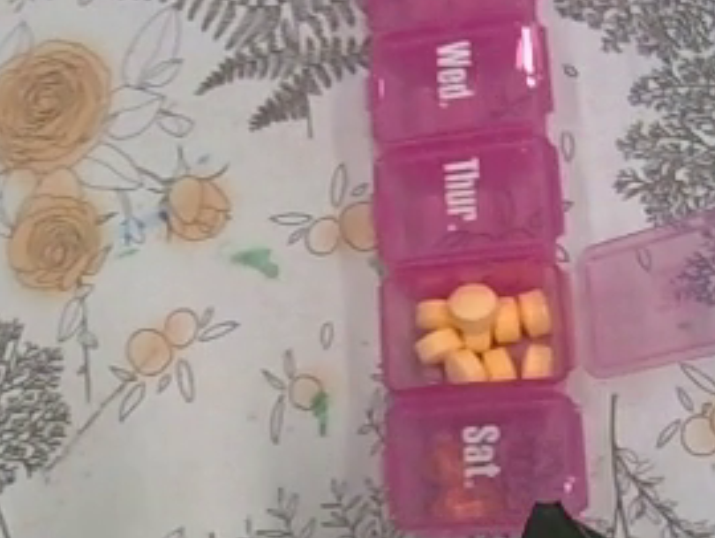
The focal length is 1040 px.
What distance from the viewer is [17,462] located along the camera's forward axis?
252 millimetres

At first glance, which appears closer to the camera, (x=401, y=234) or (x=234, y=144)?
(x=401, y=234)

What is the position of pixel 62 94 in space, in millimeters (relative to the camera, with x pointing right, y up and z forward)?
(-81, 48, 286)

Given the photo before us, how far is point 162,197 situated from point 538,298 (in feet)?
0.33

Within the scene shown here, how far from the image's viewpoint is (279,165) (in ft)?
0.87

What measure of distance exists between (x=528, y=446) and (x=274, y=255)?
0.08m

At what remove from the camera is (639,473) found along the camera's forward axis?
0.23 metres

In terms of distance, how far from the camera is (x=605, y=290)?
240 millimetres

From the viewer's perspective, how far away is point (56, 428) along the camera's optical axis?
0.830 feet

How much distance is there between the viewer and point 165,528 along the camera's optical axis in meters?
0.24

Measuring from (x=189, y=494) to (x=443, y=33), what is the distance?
0.12 m

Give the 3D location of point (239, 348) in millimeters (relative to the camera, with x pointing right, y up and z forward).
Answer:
(-29, -19, 251)

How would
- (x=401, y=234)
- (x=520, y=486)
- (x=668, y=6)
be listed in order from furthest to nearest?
(x=668, y=6) > (x=401, y=234) > (x=520, y=486)

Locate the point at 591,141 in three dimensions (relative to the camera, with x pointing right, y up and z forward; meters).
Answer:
(0.054, 0.029, 0.253)

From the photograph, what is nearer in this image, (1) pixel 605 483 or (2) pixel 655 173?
(1) pixel 605 483

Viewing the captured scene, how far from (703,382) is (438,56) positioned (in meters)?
0.09

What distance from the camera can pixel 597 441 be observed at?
22.9 cm

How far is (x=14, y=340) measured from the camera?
263 mm

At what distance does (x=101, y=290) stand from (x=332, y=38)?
0.09 m

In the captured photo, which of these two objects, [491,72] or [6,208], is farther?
[6,208]

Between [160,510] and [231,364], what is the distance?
3.9cm

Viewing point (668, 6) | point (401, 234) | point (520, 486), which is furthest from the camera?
point (668, 6)

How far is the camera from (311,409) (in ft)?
0.80
